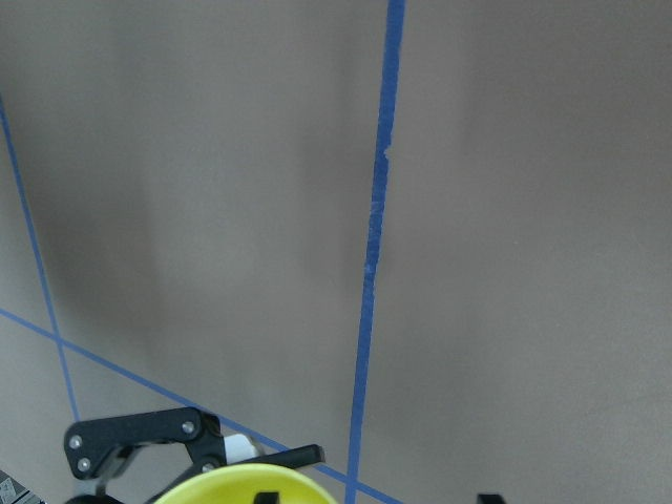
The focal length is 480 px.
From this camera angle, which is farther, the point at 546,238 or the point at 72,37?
the point at 72,37

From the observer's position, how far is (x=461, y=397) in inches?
13.33

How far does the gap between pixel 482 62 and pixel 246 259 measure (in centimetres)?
22.7

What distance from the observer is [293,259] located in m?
0.36

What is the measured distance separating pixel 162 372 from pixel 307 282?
0.776 ft

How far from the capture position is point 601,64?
22.9 centimetres

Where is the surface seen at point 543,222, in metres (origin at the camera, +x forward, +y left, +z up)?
(0.268, -0.115, 0.016)

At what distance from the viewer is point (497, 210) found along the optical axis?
278mm

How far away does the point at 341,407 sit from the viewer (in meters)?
0.40

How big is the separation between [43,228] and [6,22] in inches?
7.87

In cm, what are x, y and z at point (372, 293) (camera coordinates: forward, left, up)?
(34.2, -2.5, -3.0)

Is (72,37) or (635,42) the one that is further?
(72,37)

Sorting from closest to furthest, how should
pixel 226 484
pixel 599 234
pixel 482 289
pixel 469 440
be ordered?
pixel 226 484, pixel 599 234, pixel 482 289, pixel 469 440

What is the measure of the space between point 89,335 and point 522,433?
46.4cm

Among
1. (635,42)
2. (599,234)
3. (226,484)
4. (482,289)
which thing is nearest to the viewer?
(226,484)

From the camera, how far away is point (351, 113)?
298mm

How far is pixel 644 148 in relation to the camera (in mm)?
233

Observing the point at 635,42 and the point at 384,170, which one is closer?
the point at 635,42

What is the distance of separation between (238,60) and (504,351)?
0.842 ft

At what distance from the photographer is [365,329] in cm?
35.6

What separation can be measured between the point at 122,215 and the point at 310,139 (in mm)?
220

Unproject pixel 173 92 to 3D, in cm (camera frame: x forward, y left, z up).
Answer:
(35.8, 12.0, 11.6)

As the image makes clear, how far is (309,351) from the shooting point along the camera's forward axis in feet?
1.29
